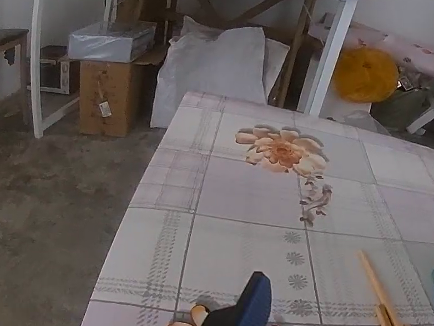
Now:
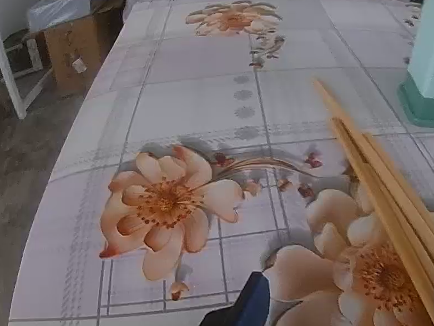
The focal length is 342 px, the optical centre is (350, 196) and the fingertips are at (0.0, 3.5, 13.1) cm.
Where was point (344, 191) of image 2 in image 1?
out of view
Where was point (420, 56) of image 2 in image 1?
out of view
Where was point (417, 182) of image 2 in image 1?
out of view
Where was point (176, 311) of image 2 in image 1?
out of view
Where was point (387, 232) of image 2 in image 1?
out of view
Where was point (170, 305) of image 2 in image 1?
out of view
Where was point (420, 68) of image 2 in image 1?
out of view
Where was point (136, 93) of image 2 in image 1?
[186, 223]
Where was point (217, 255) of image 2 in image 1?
out of view
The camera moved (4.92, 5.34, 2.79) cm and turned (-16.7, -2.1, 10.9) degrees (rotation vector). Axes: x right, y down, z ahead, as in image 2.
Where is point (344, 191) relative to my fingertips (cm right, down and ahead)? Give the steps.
In image 1: out of view, so can't triangulate
Depth ≈ 18.7 cm
Right of the camera = (x - centre x) · depth / focal length = (344 - 350) · 18.7 / 342 = -0.3 cm
Down from the camera = (y - centre y) · depth / focal length = (191 - 196) · 18.7 / 342 = -0.3 cm
From the fingertips = (right, down, depth) - fingertips = (-0.3, -0.3, 18.7) - (0.0, 3.5, 13.1) = (-0.3, -3.8, 5.6) cm
Would the fingertips close on that exact spot? no
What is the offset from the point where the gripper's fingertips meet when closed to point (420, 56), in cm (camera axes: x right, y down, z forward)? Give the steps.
In image 1: out of view, so can't triangulate
Depth ≈ 23.1 cm
Right of the camera ≈ 5.1 cm
Down from the camera ≈ -10.2 cm
From the fingertips = (right, down, depth) - fingertips = (5.1, -10.2, 23.1) - (0.0, 3.5, 13.1) = (5.1, -13.7, 10.0) cm
Would the fingertips close on that exact spot? no
